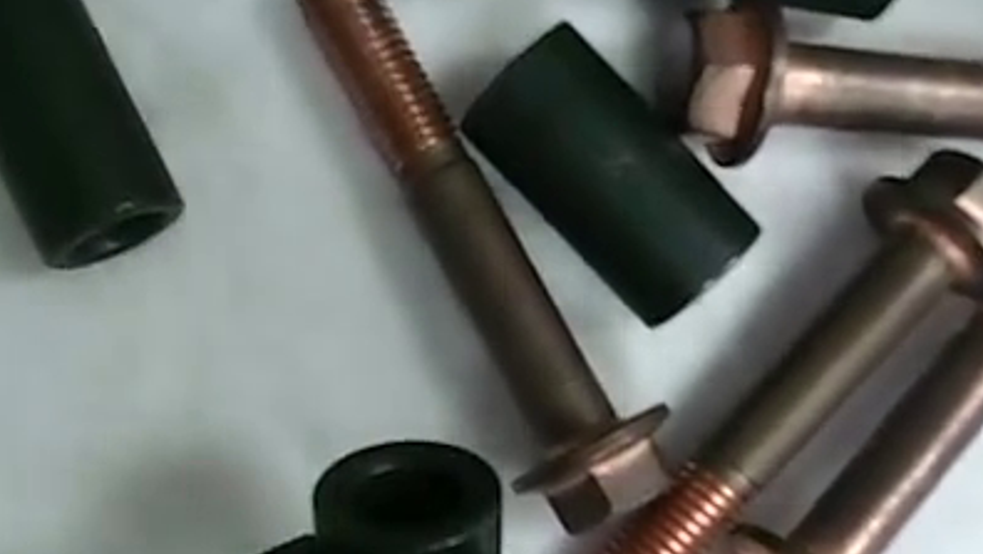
[request] distance camera the gripped sleeve at (410,508)
No need to be exact.
[reply] 13 cm
[request] Can you estimate how far the long bolt at (490,239) is from the gripped sleeve at (410,508)? No need to be exact.
[reply] 4 cm
[request] What is the longest dimension of the loose sleeve at (601,175)? No need to be exact.
[reply] 4 cm
